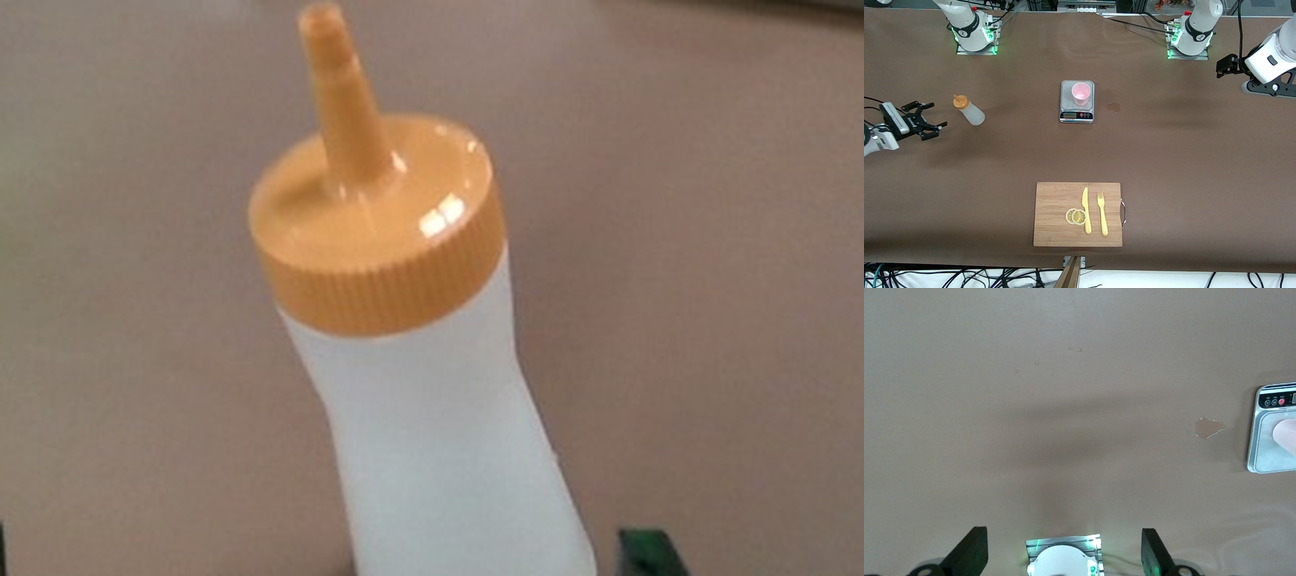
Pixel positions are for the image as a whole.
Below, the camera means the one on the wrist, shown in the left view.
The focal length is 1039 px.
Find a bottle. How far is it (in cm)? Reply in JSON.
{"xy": [429, 424], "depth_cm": 25.7}
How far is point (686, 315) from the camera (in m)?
0.390
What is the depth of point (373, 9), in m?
0.641
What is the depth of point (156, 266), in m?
0.475
